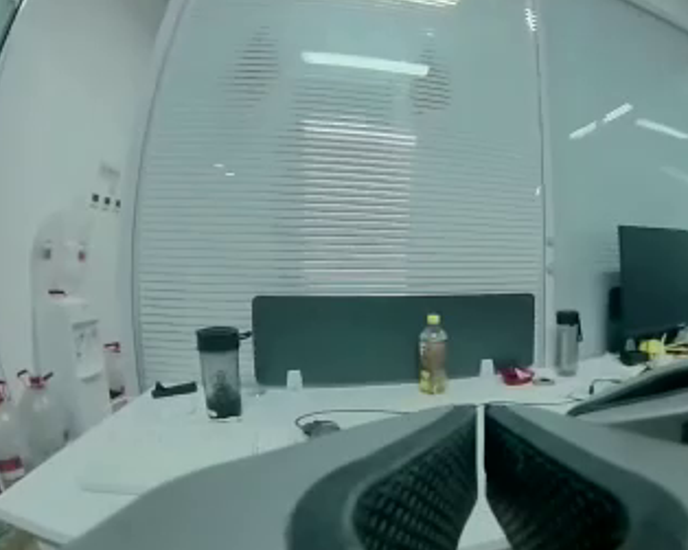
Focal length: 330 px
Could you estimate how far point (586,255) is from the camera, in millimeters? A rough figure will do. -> approx. 907 millimeters
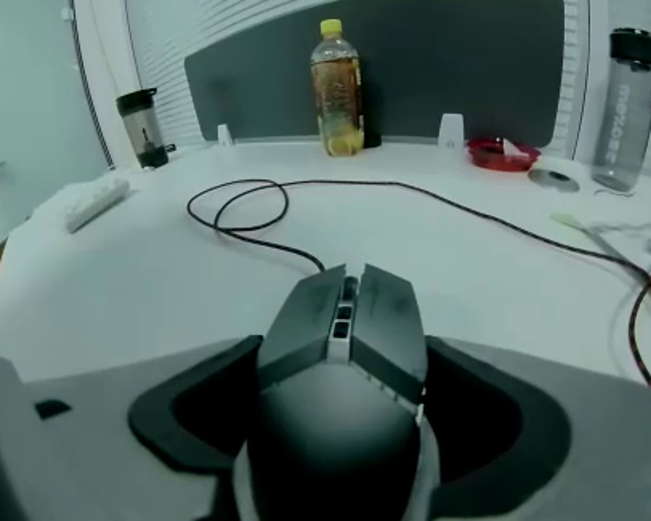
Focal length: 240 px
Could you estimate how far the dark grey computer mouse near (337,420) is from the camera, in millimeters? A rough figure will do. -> approx. 79 millimeters
